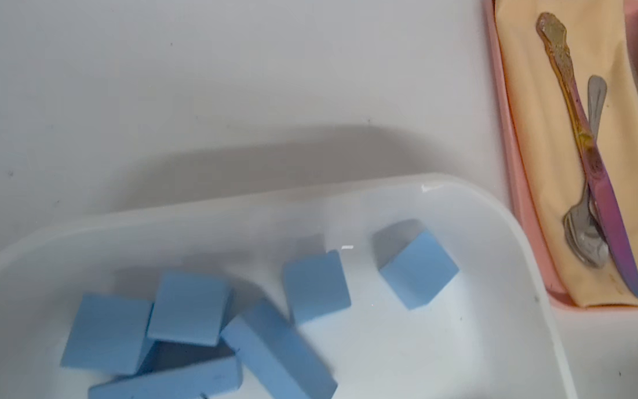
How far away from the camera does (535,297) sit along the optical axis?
7.10 inches

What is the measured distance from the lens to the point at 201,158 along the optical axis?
9.90 inches

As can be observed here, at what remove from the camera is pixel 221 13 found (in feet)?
0.942

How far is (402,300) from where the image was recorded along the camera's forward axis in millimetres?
229

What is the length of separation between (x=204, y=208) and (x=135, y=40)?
0.153 metres

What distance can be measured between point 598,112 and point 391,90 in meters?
0.175

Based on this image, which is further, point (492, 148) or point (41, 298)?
point (492, 148)

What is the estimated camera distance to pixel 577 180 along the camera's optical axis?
27.0 cm

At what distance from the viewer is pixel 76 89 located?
0.257 metres

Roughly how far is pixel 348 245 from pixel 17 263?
0.147 metres

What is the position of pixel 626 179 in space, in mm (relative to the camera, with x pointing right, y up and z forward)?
(239, 15, 271)

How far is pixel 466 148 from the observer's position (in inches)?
10.89

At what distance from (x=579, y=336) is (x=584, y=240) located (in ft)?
0.203

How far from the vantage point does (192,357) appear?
0.669 feet

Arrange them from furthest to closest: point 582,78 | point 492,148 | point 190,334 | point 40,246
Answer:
point 582,78, point 492,148, point 190,334, point 40,246

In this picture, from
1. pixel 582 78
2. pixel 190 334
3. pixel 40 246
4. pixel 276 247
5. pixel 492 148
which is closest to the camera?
pixel 40 246

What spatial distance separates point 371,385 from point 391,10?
257 mm

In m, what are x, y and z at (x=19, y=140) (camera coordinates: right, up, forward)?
(-0.162, 0.030, 0.244)

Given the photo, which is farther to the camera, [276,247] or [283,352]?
[276,247]

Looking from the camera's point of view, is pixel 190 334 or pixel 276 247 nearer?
pixel 190 334

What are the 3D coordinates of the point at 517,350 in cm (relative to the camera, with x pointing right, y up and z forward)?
(10.8, -7.7, 19.7)

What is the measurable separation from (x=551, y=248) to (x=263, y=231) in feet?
0.635

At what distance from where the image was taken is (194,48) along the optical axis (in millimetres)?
275
